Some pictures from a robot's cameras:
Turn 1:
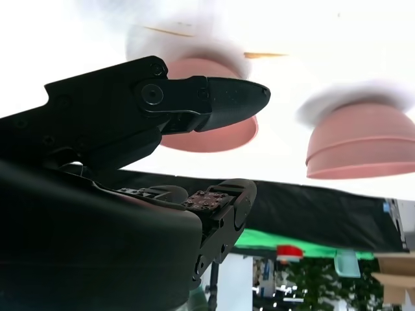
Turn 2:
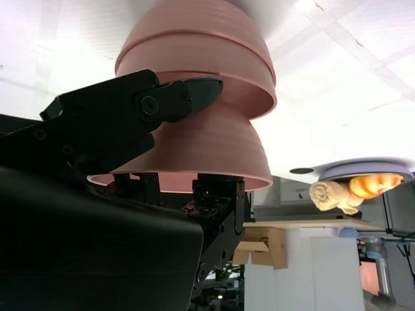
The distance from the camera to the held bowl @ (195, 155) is 120 mm.
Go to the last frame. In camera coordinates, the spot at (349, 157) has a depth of 494 mm.
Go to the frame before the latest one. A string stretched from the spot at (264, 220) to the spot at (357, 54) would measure 751 mm.
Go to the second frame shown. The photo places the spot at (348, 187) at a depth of 572 mm.
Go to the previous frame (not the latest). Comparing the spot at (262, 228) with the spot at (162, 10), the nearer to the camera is the spot at (162, 10).
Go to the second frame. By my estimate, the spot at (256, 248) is 1958 mm from the camera.
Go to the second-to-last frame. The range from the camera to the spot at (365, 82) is 260 mm.
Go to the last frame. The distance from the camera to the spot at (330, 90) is 298 mm.
